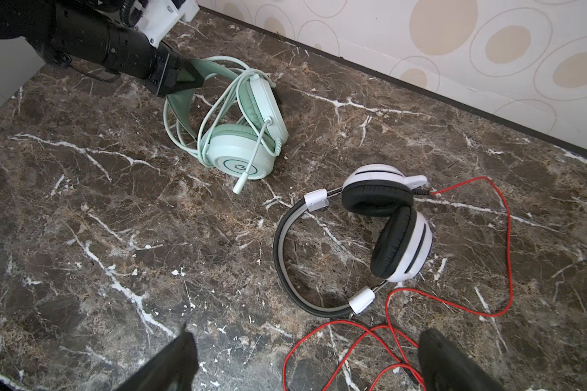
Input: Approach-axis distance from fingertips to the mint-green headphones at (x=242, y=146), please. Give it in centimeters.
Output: 28.1 cm.
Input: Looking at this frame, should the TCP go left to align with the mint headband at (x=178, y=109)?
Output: Yes.
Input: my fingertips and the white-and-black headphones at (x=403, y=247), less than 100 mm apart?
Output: No.
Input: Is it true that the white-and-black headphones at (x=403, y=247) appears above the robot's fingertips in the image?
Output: Yes.
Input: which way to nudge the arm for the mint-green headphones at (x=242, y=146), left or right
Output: Left.
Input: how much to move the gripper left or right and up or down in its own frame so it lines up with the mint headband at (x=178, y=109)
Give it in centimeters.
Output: Left: 21.4 cm, up: 4.6 cm.
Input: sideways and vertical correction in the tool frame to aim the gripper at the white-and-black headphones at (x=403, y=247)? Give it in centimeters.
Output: Right: 11.4 cm, down: 7.9 cm.
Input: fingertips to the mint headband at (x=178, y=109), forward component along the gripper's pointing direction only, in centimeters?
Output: 36.5 cm.
